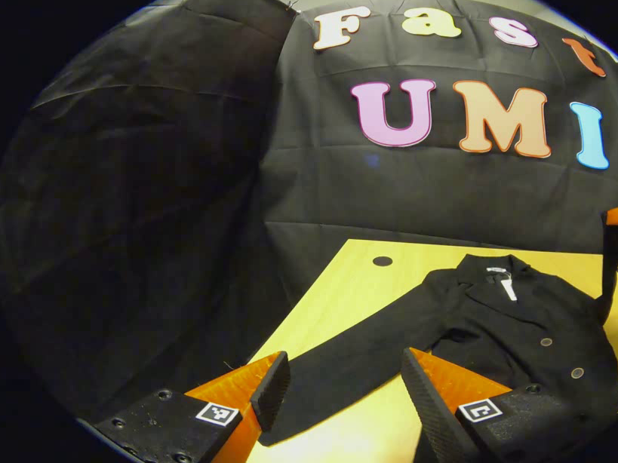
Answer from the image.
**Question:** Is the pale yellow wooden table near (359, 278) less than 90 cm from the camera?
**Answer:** Yes

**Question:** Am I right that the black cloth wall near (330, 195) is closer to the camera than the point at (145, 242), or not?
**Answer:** No

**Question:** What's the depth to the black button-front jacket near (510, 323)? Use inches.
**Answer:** 9.9

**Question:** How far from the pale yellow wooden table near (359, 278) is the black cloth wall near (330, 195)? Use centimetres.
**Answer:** 48.1

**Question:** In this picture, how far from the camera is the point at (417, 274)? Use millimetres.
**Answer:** 475

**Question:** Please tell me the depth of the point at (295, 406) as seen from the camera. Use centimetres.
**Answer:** 21.8

